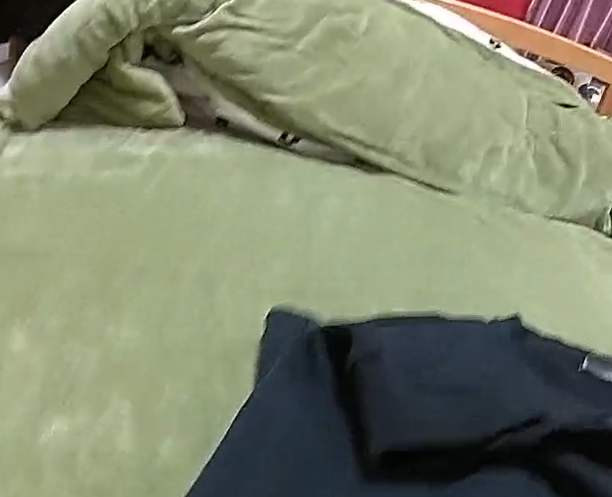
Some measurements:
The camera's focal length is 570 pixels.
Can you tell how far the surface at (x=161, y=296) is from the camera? 16.7 inches
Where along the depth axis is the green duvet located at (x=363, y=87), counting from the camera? 30.2 inches
